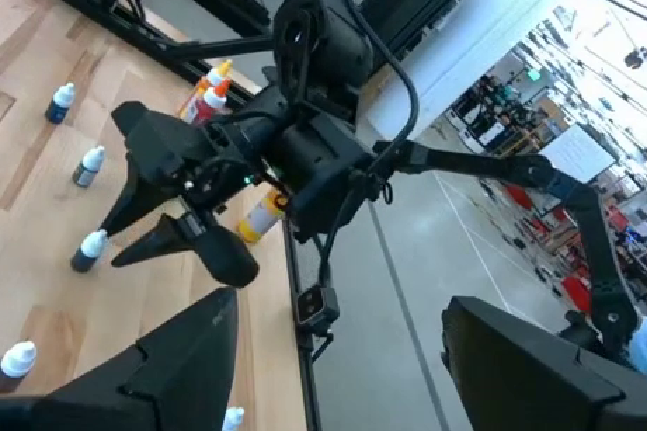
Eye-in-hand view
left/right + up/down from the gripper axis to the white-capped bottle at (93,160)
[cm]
21.4 cm left, then 3.0 cm down
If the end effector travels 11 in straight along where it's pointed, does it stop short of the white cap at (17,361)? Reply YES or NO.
NO
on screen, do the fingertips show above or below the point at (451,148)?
below
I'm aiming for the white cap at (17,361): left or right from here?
left
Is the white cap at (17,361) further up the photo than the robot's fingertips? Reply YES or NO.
NO
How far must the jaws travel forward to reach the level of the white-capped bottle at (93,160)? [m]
approximately 0.335 m
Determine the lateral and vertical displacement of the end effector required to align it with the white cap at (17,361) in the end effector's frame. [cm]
18.7 cm left, then 11.5 cm down
